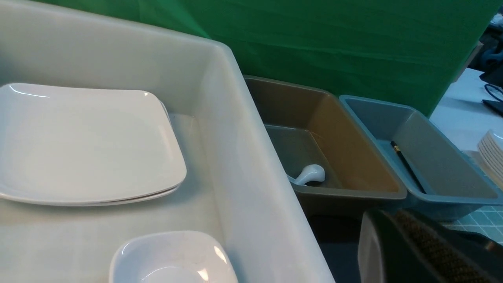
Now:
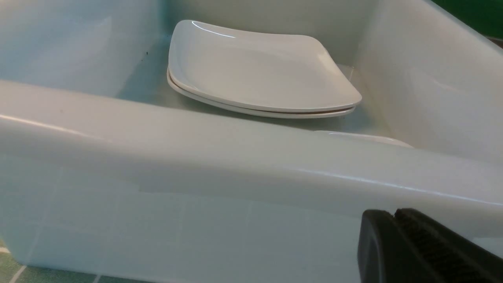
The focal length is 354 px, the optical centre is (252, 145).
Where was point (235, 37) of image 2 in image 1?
[67, 99]
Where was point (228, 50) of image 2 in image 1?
[57, 119]
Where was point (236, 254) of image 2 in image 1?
out of view
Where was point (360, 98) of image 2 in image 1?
[184, 175]
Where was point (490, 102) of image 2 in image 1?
[266, 207]
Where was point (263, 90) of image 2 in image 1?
[91, 174]
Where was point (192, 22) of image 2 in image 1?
[11, 85]
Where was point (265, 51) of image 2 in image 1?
[100, 114]
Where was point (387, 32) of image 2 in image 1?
[215, 98]
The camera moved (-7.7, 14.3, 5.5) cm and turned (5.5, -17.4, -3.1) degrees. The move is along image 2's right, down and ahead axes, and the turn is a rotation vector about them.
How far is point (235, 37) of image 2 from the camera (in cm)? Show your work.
Match in image 1: (67, 99)
Lens distortion: small
With the camera's turn undone = (67, 99) rotated by (-5.5, 17.4, 3.1) degrees = (191, 130)
Disparity in y = 130 − 37 = 93 px
Pixels from centre = 130 − 145 = -15 px
Depth = (focal length × move down − pixels from centre × move ahead) ÷ disparity = (354 × 14.3 − (-15) × 5.5) ÷ 93 = (5062.2 − (-82.5)) ÷ 93 = 5144.7 ÷ 93 = 55.3 cm
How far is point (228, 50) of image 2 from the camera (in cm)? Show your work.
Match in image 1: (57, 119)
Lens distortion: small
With the camera's turn undone = (57, 119) rotated by (-5.5, 17.4, 3.1) degrees = (181, 148)
Disparity in y = 148 − 50 = 98 px
Pixels from centre = 148 − 145 = 3 px
Depth = (focal length × move down − pixels from centre × move ahead) ÷ disparity = (354 × 14.3 − 3 × 5.5) ÷ 98 = (5062.2 − 16.5) ÷ 98 = 5045.7 ÷ 98 = 51.5 cm
